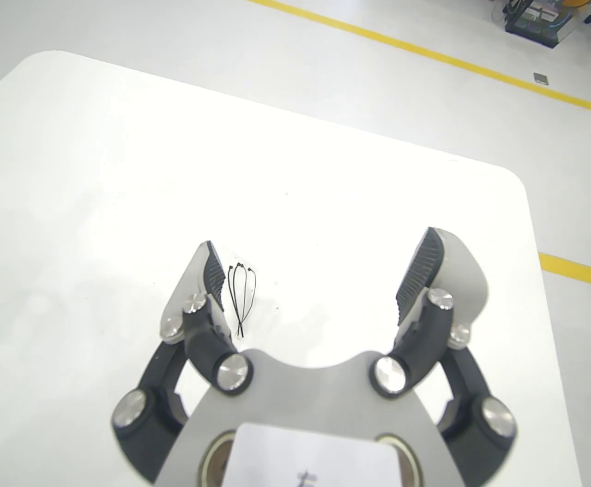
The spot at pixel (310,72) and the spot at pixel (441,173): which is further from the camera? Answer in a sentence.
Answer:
Between the spot at pixel (441,173) and the spot at pixel (310,72), the one that lies farther from the camera is the spot at pixel (310,72).
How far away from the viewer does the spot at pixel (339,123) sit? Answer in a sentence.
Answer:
The camera is separated from the spot at pixel (339,123) by 1.28 m.
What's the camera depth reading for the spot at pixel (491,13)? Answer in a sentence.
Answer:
The picture puts the spot at pixel (491,13) at a depth of 1.92 m.
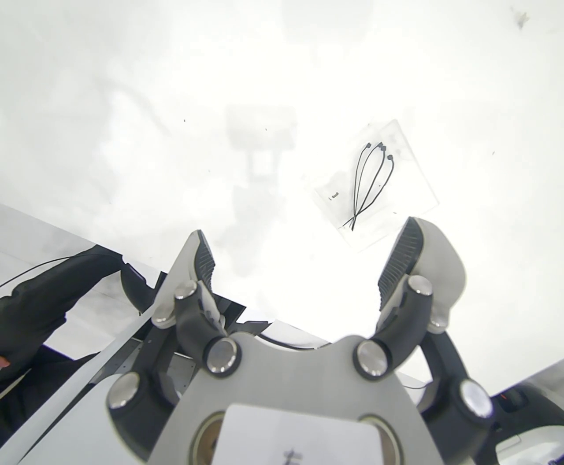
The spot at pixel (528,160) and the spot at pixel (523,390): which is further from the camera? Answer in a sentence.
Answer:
Between the spot at pixel (523,390) and the spot at pixel (528,160), the one that lies farther from the camera is the spot at pixel (523,390).
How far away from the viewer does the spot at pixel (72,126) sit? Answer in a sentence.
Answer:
The camera is separated from the spot at pixel (72,126) by 0.19 m.
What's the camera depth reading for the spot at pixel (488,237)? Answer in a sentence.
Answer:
The picture puts the spot at pixel (488,237) at a depth of 0.24 m.
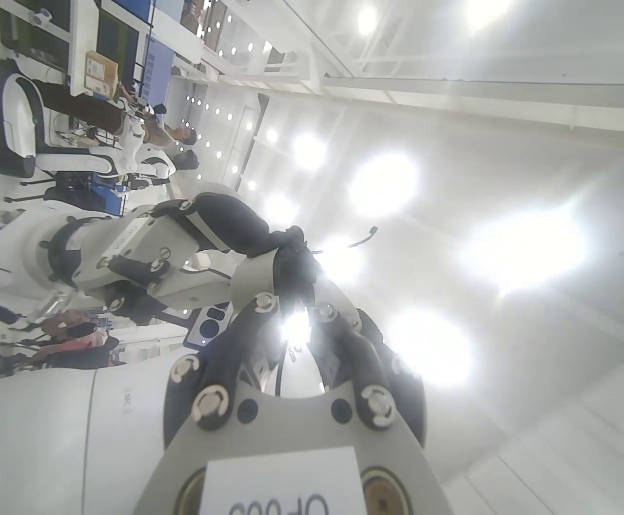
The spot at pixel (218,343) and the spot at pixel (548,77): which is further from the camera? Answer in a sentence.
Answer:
Between the spot at pixel (548,77) and the spot at pixel (218,343), the one that lies farther from the camera is the spot at pixel (548,77).
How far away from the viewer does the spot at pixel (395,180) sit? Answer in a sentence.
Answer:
The camera is separated from the spot at pixel (395,180) by 3.98 m.
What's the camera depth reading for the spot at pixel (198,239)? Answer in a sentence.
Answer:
The picture puts the spot at pixel (198,239) at a depth of 0.16 m.
